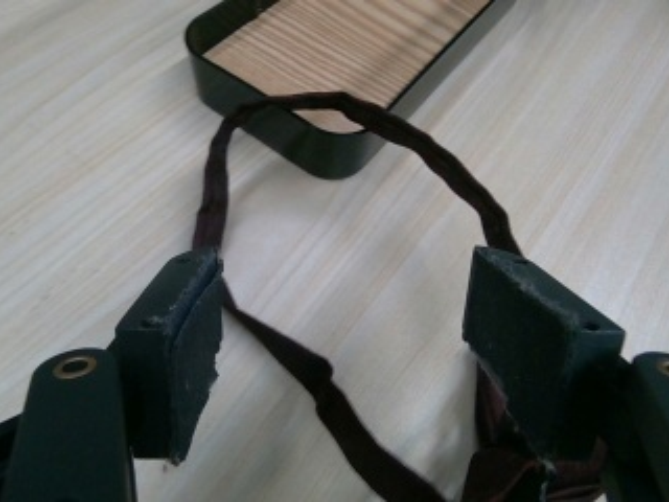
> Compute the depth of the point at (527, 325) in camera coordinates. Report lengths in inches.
3.3 in
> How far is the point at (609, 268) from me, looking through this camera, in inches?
8.0 in
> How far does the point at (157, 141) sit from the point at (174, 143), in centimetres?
0.8 cm
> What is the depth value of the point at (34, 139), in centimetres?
19.7 cm
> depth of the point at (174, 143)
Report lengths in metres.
0.205 m
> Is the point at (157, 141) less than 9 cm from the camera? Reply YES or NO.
NO
